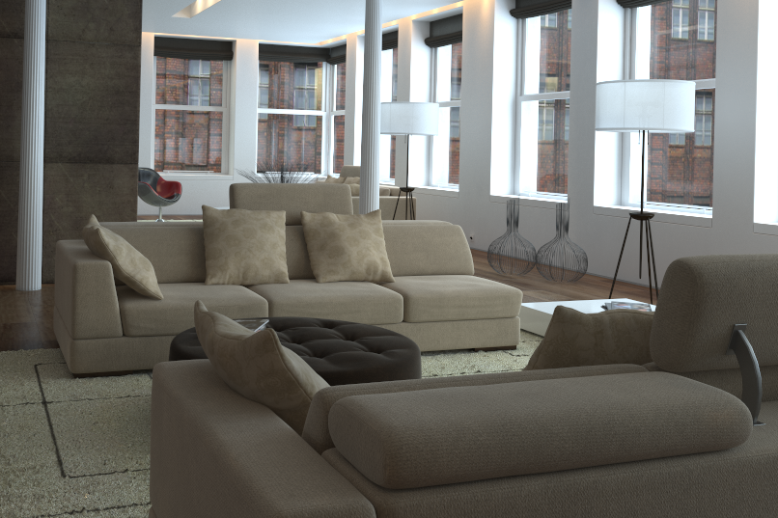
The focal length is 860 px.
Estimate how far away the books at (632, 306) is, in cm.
512.7
